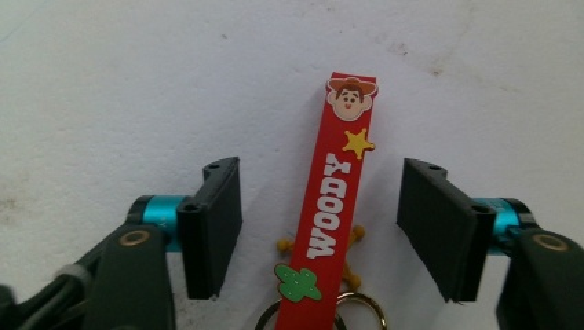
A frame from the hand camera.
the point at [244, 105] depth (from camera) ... 11.8 centimeters
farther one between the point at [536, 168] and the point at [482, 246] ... the point at [536, 168]
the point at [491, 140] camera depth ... 11.5 centimeters
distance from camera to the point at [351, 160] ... 9.7 centimeters
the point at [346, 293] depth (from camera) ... 9.9 centimeters
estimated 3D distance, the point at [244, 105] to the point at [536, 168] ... 11.4 centimeters
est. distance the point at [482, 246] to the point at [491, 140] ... 6.7 centimeters
